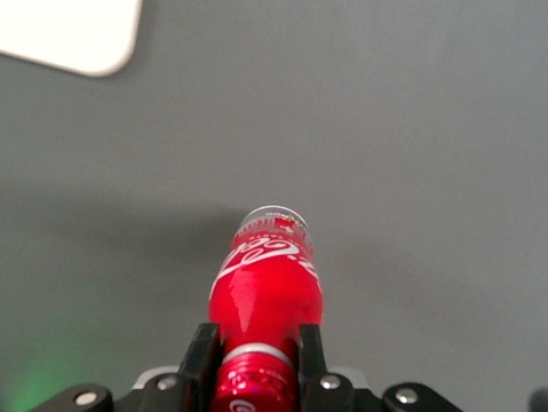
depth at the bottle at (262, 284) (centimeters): 16
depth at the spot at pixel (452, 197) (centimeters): 39
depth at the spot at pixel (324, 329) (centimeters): 43
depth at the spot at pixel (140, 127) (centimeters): 36
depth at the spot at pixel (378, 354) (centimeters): 44
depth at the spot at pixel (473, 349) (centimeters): 45
